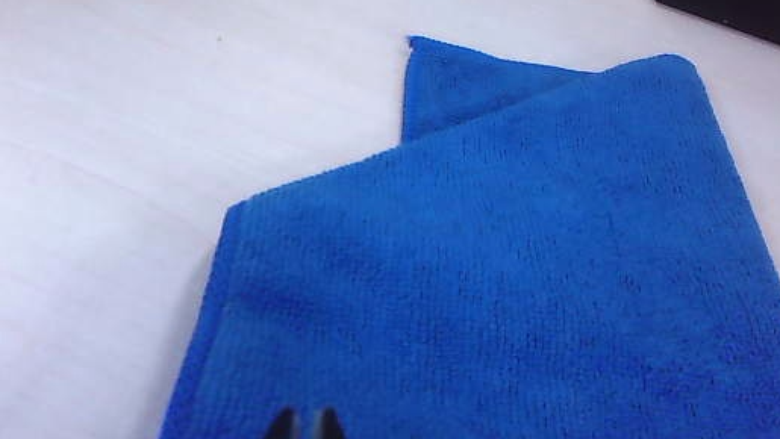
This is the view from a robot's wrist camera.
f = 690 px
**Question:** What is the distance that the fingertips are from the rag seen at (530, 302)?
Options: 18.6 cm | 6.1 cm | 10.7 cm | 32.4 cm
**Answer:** 10.7 cm

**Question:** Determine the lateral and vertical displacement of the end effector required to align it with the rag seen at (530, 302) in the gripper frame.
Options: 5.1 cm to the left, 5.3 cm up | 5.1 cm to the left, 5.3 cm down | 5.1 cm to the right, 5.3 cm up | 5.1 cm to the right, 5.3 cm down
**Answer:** 5.1 cm to the right, 5.3 cm down

